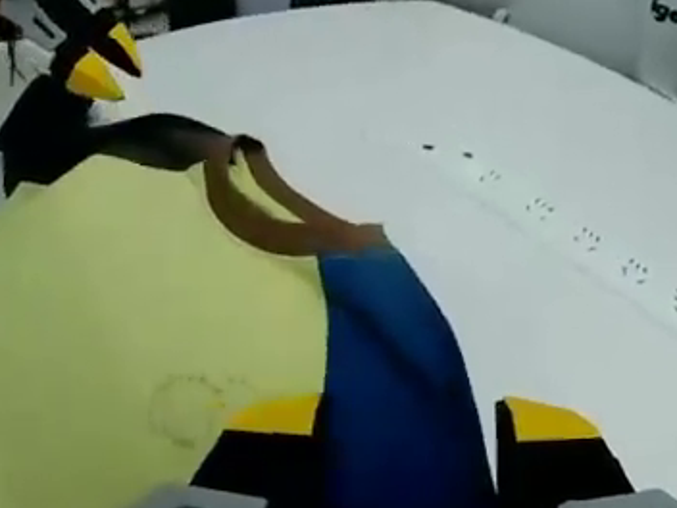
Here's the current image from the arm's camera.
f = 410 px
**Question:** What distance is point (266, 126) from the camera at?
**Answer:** That's 0.332m.

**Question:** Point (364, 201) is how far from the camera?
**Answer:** Its depth is about 0.267m.

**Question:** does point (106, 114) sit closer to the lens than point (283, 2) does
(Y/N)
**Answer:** Y

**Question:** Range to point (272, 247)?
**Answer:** 0.222m or so.

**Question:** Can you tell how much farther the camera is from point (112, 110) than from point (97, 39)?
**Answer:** by 0.096m

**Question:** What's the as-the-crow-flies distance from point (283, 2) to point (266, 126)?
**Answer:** Around 1.882m.

